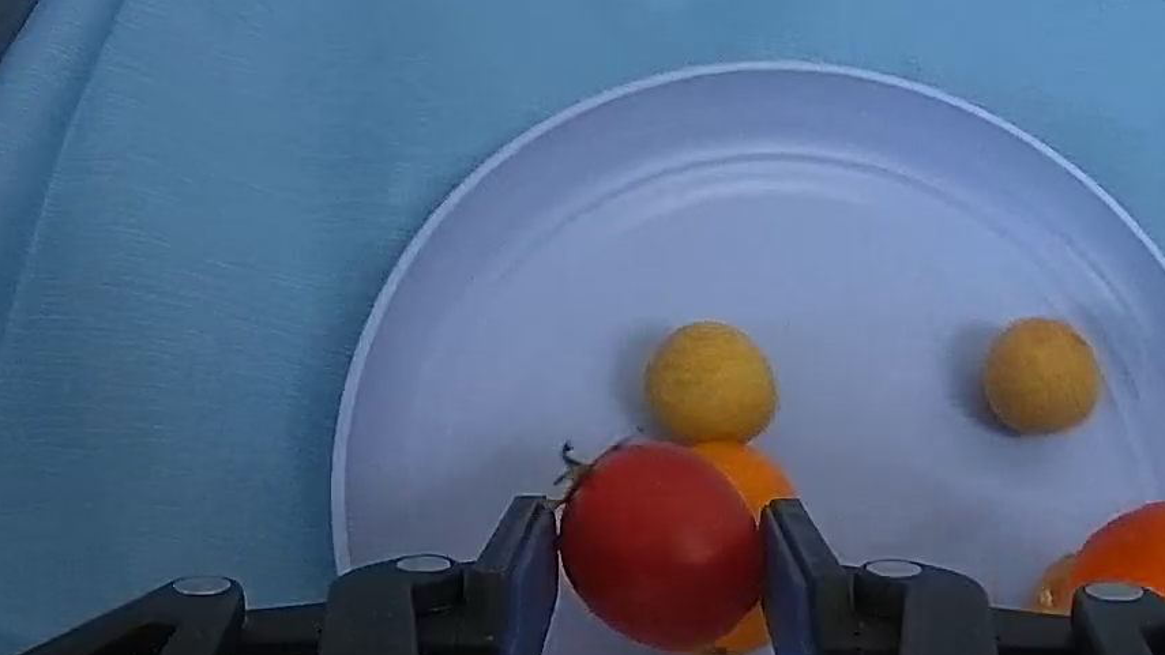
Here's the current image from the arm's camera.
Determine the physical width of the red tomato at pixel (660, 544). Measure in millimeters.

27 millimetres

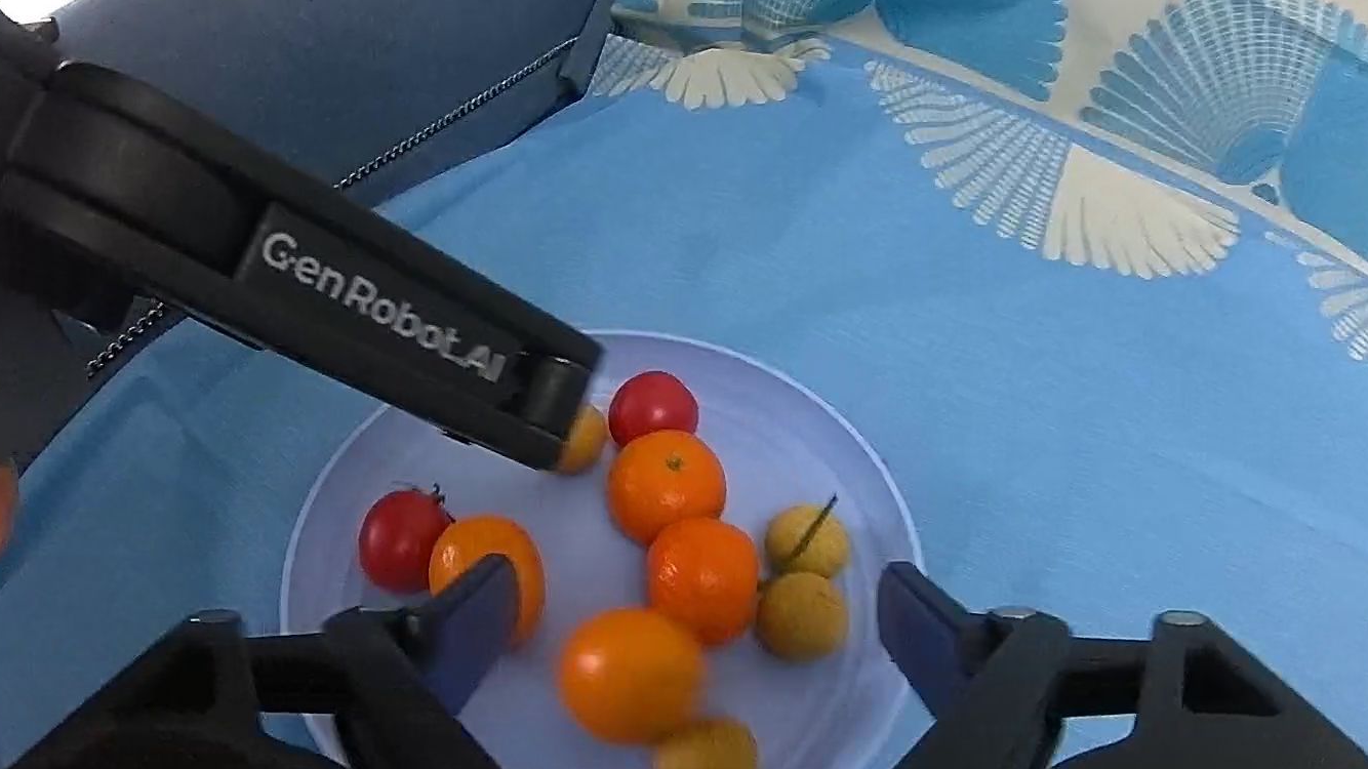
Determine the physical width of the bright orange mandarin at pixel (698, 562). Measure in millimeters.

31 millimetres

